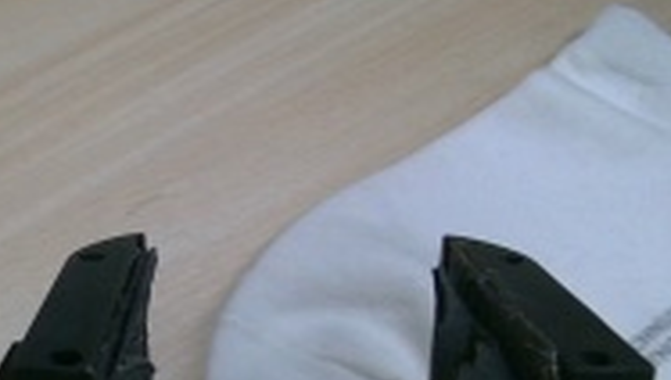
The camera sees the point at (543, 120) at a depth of 194 millimeters.
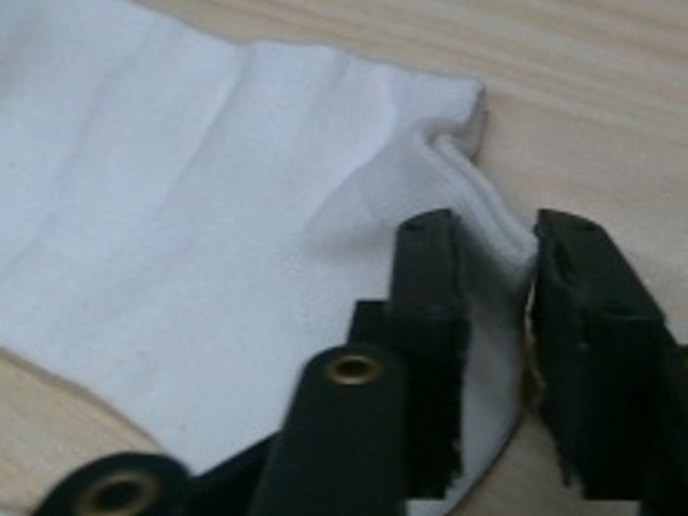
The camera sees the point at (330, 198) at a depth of 121 millimeters.
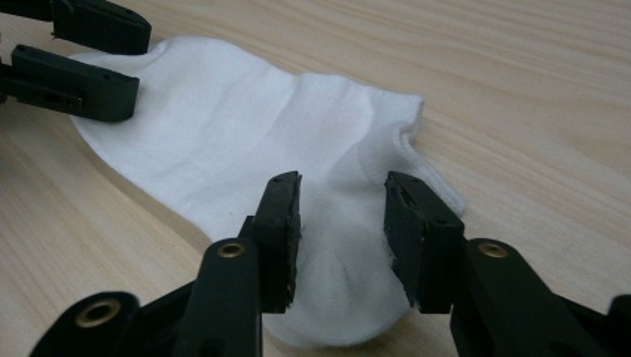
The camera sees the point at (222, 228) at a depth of 102 millimeters.
